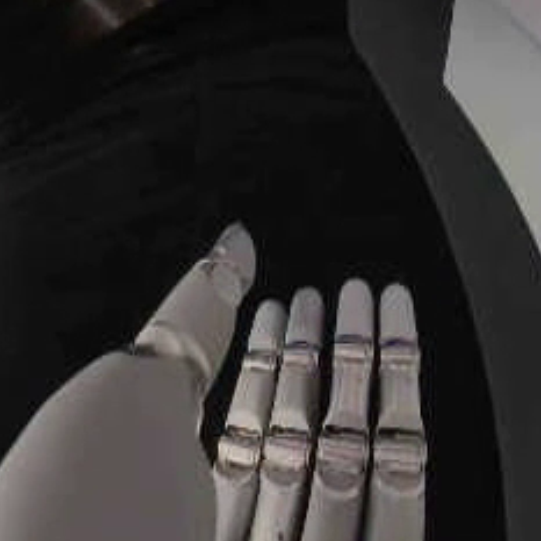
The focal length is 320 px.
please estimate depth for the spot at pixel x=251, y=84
103.8 centimetres
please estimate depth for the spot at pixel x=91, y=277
72.7 centimetres
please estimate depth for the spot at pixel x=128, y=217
80.9 centimetres
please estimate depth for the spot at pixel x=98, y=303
69.0 centimetres
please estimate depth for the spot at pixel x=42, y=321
67.8 centimetres
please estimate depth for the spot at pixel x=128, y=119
102.8 centimetres
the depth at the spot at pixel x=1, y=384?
59.8 centimetres
